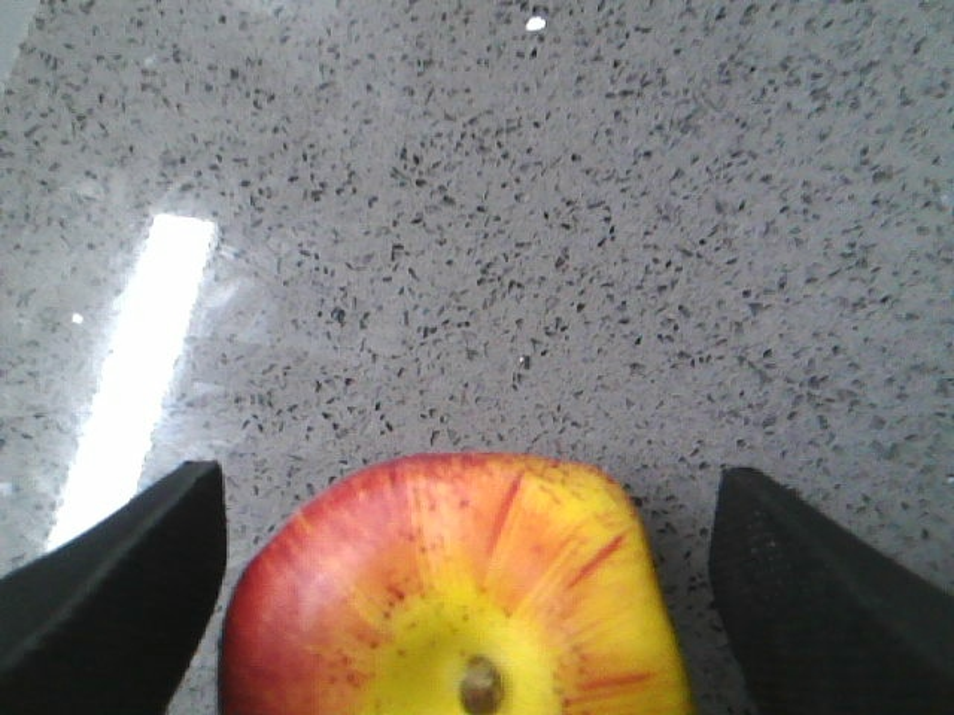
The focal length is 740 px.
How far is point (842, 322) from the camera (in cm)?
16.7
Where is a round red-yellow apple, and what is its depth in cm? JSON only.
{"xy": [455, 611], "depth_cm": 9.5}
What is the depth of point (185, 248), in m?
0.17
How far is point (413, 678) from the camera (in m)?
0.09
